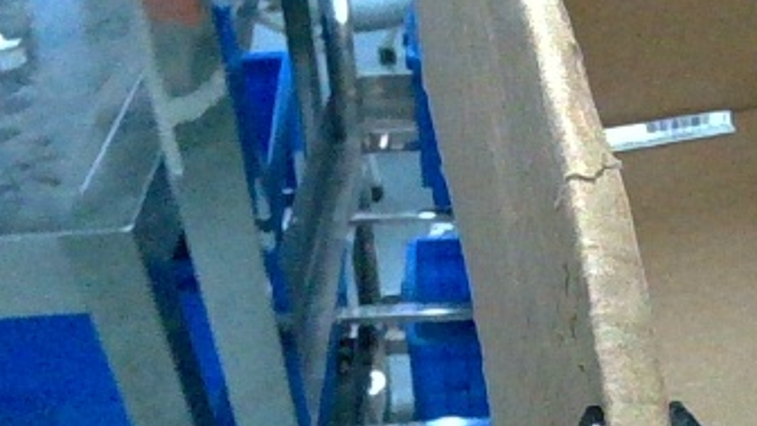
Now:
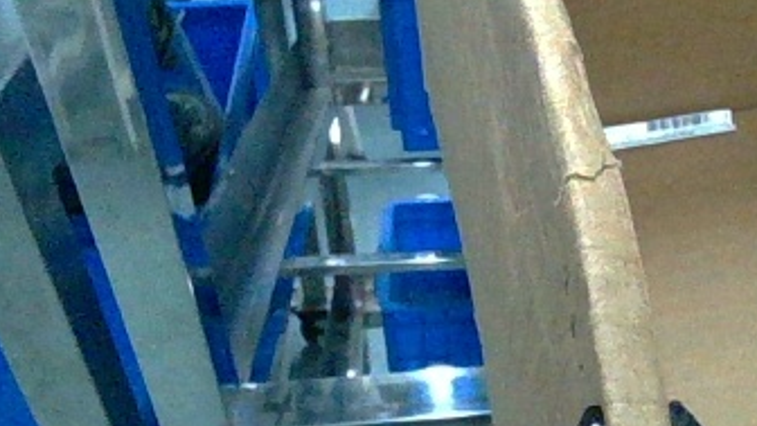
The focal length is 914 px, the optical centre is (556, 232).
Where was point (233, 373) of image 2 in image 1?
[305, 421]
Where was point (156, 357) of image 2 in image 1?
[249, 412]
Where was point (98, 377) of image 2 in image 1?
out of view
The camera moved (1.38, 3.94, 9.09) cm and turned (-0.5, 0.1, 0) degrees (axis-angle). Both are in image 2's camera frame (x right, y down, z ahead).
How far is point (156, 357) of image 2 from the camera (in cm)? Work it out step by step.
Same point in image 1: (249, 412)
Lens distortion: small
Corrected for the turn = (249, 412) rotated by (0.5, -0.1, 0) degrees = (248, 404)
Disparity in x = 248 − 156 = 92 px
Pixels from centre = 248 − 556 = -308 px
Depth = (focal length × move right − pixels from centre × move ahead) / disparity = (914 × 1.38 − (-308) × 9.09) / 92 = (1261.32 − (-2799.72)) / 92 = 4061.04 / 92 = 44.1 cm
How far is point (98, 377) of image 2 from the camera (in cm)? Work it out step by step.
Same point in image 1: out of view, so can't triangulate
Depth ≈ 43.8 cm
